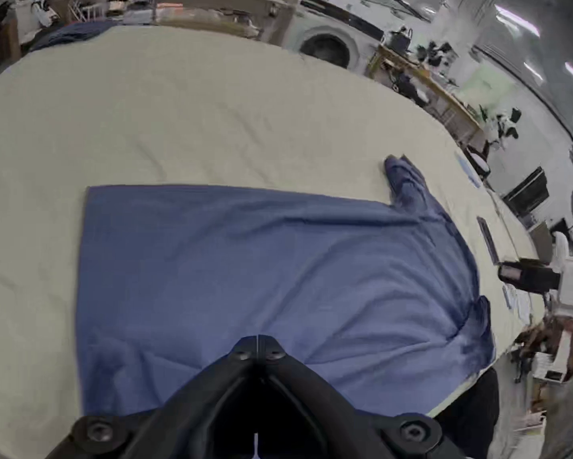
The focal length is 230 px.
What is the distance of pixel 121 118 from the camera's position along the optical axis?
247 mm

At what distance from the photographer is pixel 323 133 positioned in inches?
16.41

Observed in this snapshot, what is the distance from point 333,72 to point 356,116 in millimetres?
362

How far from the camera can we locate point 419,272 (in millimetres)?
331

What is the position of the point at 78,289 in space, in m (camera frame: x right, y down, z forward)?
(-0.182, 0.053, 0.138)

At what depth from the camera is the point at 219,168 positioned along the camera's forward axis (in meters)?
0.270

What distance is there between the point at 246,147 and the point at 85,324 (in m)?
0.292

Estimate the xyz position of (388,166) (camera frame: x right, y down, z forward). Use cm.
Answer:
(21.3, -12.9, 43.3)

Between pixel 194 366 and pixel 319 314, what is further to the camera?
pixel 319 314

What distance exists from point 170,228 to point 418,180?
470 mm

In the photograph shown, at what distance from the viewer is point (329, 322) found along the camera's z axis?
189mm

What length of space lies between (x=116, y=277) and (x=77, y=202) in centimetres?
10.3

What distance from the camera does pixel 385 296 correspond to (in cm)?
23.1

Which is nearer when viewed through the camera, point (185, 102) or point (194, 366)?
point (194, 366)

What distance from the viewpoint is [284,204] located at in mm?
270

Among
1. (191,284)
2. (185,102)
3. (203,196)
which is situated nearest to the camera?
(191,284)

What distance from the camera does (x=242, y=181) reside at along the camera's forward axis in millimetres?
275

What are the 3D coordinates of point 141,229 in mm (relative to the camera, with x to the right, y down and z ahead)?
(-140, -1, 191)

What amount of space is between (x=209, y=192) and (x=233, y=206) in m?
0.033

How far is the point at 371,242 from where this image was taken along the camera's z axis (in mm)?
314

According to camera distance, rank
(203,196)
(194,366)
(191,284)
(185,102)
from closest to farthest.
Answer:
(194,366) → (191,284) → (203,196) → (185,102)

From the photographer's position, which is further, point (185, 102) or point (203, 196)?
point (185, 102)

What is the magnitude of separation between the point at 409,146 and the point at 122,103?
709 mm
